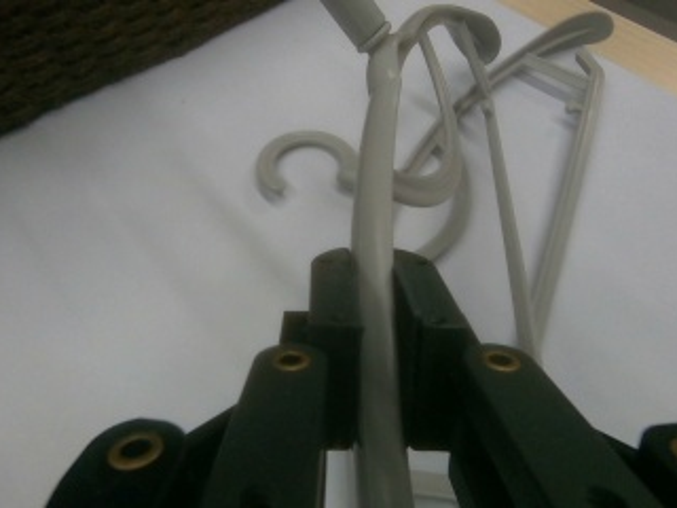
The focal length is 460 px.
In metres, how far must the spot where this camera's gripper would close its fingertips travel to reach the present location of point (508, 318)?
0.160

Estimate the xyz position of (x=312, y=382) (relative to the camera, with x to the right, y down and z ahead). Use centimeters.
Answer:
(-0.4, 1.8, 6.6)

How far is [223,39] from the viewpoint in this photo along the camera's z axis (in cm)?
37.2

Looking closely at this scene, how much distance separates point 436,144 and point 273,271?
0.453 ft

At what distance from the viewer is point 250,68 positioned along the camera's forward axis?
1.157 ft

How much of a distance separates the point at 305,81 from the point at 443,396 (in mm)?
311

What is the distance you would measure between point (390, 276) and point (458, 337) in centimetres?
2.5

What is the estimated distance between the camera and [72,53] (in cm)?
31.0

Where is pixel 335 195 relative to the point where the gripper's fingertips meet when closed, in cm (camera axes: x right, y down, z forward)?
(-0.8, -4.3, 17.6)

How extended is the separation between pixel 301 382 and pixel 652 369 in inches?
9.17

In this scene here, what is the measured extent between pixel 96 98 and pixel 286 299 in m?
0.223

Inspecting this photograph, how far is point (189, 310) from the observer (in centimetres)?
24.9

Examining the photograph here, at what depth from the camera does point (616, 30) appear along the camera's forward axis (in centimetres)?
40.1

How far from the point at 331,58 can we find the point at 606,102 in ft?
0.665

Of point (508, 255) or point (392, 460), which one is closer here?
point (392, 460)

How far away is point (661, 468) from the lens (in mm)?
56

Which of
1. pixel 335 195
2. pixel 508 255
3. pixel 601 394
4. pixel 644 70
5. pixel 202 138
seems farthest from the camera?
pixel 644 70

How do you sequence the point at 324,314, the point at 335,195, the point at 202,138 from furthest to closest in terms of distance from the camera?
the point at 202,138 → the point at 335,195 → the point at 324,314

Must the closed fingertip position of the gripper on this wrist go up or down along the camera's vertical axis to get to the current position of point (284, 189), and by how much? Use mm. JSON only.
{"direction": "up", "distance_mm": 47}

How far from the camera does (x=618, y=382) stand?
0.227 meters

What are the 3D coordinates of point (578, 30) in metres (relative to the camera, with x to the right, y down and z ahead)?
(0.180, -0.168, 0.348)

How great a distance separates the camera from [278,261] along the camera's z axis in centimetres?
26.5

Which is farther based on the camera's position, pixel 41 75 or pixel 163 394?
pixel 41 75

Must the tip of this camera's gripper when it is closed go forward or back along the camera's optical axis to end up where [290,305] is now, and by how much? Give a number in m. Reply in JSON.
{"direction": "forward", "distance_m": 0.138}

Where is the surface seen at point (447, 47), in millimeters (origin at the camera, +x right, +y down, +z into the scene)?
(85, -161, 360)

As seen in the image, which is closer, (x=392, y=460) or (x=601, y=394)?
(x=392, y=460)

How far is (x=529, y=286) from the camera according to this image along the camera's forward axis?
10.04 inches
